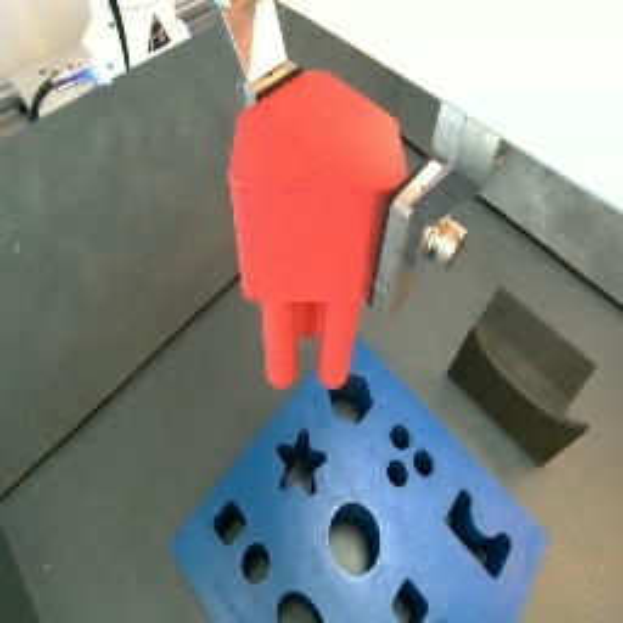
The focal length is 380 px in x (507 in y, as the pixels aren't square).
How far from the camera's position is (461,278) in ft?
1.666

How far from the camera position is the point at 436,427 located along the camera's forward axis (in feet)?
1.181

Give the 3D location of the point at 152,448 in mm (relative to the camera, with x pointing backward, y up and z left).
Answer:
(-388, -104, 156)

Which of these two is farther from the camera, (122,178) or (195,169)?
(195,169)

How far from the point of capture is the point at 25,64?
678 millimetres

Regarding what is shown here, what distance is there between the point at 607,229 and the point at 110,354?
0.600 meters

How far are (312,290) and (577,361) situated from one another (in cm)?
41.6

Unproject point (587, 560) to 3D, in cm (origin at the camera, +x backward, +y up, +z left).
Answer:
(-36.1, -17.7, -27.0)

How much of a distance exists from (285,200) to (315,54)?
0.463 m

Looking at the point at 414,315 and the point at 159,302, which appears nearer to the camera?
the point at 159,302

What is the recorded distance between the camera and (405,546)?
1.026 ft

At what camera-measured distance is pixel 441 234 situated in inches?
4.58

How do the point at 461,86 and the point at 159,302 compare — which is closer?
the point at 461,86

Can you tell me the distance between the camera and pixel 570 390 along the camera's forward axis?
42.6 cm

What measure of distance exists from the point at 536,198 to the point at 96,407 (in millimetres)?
586

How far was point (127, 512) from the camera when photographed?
361 millimetres

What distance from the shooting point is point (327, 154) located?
0.120 meters

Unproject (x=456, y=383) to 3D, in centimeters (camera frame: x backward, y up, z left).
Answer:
(-43.6, -5.9, -17.4)

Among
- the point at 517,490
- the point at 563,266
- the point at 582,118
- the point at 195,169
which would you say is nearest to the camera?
the point at 582,118

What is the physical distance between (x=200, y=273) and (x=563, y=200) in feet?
1.550

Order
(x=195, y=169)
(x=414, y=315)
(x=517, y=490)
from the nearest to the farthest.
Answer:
(x=517, y=490) → (x=195, y=169) → (x=414, y=315)

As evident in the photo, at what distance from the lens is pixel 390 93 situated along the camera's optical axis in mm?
634

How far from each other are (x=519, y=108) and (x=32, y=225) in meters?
0.407
